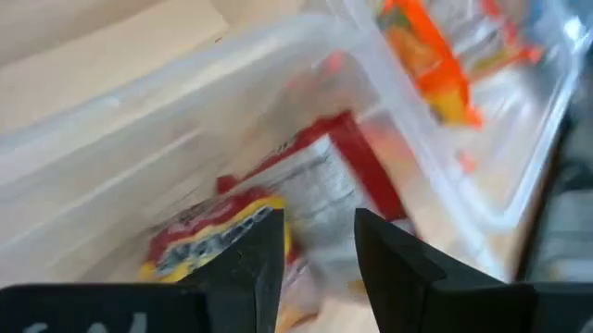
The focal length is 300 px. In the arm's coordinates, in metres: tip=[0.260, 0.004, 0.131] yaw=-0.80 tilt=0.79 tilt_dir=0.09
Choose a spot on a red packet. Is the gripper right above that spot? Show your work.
Red packet: at (306, 185)
Going straight down, the gripper lands at: (205, 228)
Error right in the image ≈ 0.014 m
Error up in the image ≈ 0.019 m
Image right, in the arm's axes = (cos(yaw), sin(yaw)) = (cos(-0.80), sin(-0.80)) = (0.697, -0.717)
Image up, in the arm's axes = (-sin(yaw), cos(yaw)) = (0.717, 0.697)
Move = error right × image right + error up × image up = 0.014 × (0.697, -0.717) + 0.019 × (0.717, 0.697) = (0.023, 0.003) m
New position = tip + move = (0.260, 0.004) + (0.023, 0.003) = (0.283, 0.007) m
Distance to move = √(0.023² + 0.003²) = 0.023 m
Lined up (within 0.02 m)? 0.023 ≥ 0.02, so no
